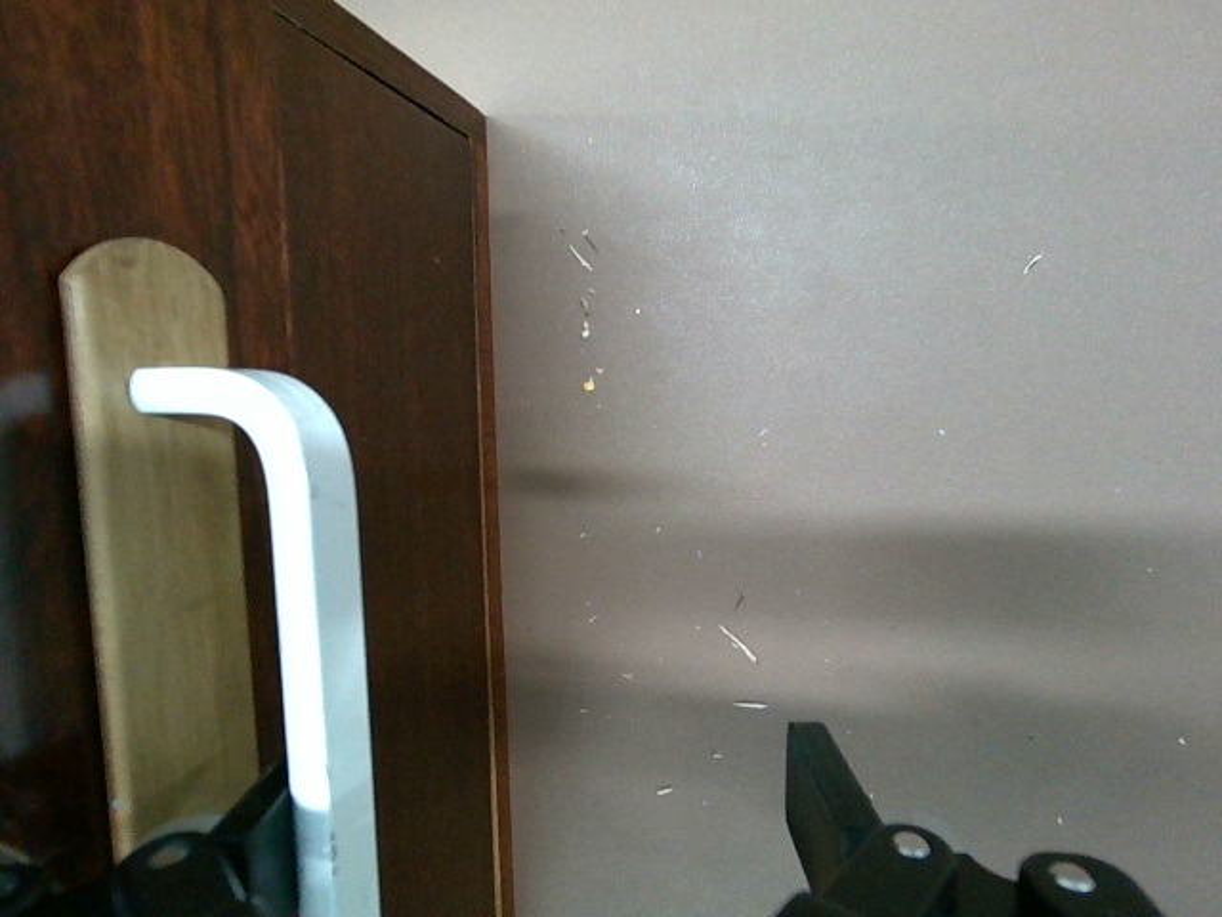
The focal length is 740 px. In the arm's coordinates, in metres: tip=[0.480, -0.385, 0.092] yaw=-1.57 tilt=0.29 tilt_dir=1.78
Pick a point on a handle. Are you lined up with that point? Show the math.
Handle: at (316, 633)
Going straight down, the gripper lands at: (670, 602)
Gap right in the picture ≈ -0.022 m
Gap up in the picture ≈ 0.044 m, after correcting for the viewing angle (in raw pixels, the point is below the landing spot)
Picture right, in the arm's axes = (cos(yaw), sin(yaw)) = (cos(-1.57), sin(-1.57)) = (0.001, -1.000)
Picture up, in the arm's axes = (-sin(yaw), cos(yaw)) = (1.000, 0.001)
Move = gap right * picture right + gap up * picture up = -0.022 * (0.001, -1.000) + 0.044 * (1.000, 0.001) = (0.044, 0.022) m
Target = tip + move = (0.480, -0.385) + (0.044, 0.022) = (0.524, -0.363) m
Length of the move = sqrt(0.044^2 + 0.022^2) = 0.049 m
Lined up (within 0.02 m)? 0.049 >= 0.02, so no
